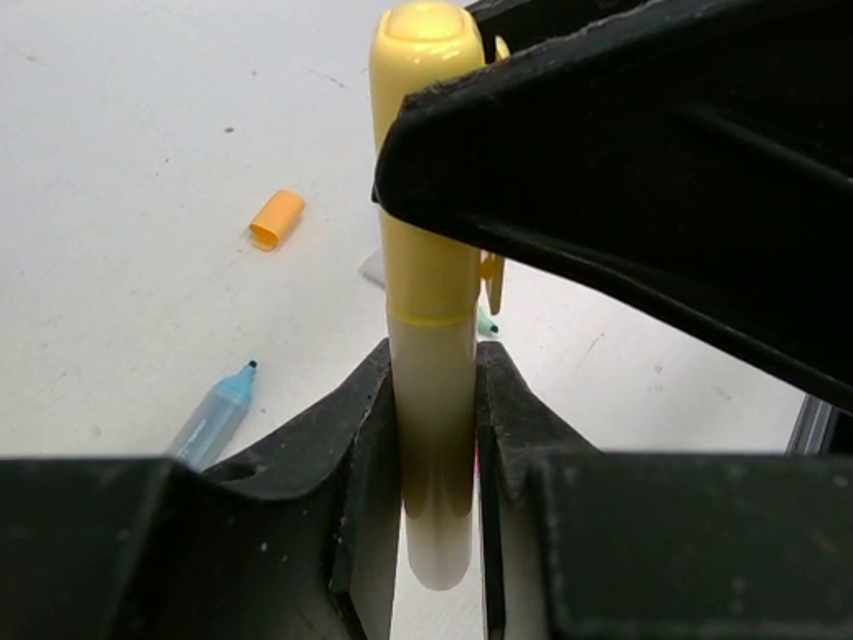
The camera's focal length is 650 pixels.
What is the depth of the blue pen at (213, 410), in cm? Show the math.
Real size ≈ 2.5 cm
Endpoints: (201, 402), (238, 427)
Apparent size = sqrt((238 - 201)^2 + (427 - 402)^2) = 45 px
Depth = focal length * real size / apparent size = 650 * 2.5 / 45 = 36.1 cm
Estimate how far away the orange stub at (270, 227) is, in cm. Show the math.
Real size ≈ 4.7 cm
Endpoints: (256, 247), (296, 194)
Apparent size = sqrt((296 - 256)^2 + (247 - 194)^2) = 66 px
Depth = focal length * real size / apparent size = 650 * 4.7 / 66 = 46.3 cm
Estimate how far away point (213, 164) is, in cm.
48.4
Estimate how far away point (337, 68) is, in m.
0.581
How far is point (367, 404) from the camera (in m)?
0.104
